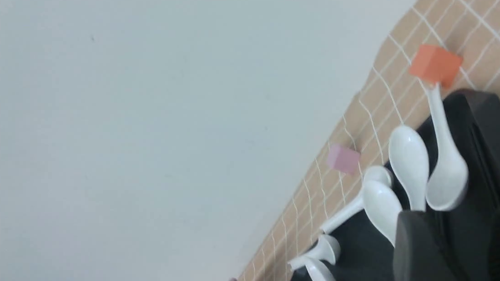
If the image were rotated a full 360 degrees, which side would the pink cube at (344, 157) be on, left or right?
right
In which direction, rightward or leftward from the camera, would a sideways sweep of the orange cube at (437, 63) bring it into contact with the pink cube at (344, 157)?
leftward
If you pull the orange cube at (437, 63) toward the centre of the photo, on which side of it are you, right or left?
left
